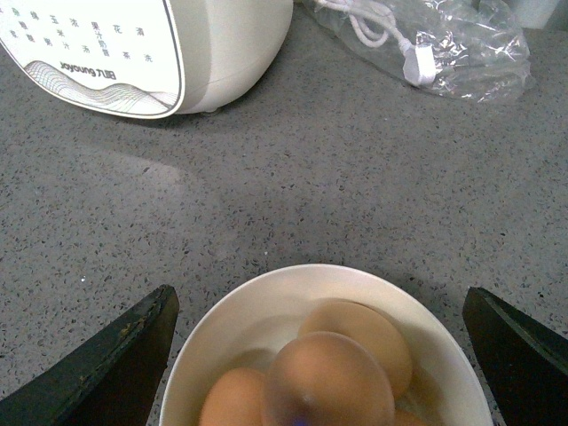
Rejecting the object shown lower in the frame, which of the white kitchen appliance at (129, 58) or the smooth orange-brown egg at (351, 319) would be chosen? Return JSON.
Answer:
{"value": "the white kitchen appliance"}
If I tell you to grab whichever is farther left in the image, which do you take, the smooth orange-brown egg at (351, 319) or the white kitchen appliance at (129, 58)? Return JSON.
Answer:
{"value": "the white kitchen appliance"}
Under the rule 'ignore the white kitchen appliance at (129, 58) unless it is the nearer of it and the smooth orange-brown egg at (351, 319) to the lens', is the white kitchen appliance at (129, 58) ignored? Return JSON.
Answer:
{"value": "yes"}
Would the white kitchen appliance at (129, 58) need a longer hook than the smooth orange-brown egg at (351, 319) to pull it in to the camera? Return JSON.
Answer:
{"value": "yes"}
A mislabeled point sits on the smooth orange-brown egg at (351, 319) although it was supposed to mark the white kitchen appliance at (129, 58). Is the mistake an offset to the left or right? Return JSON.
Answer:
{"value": "right"}
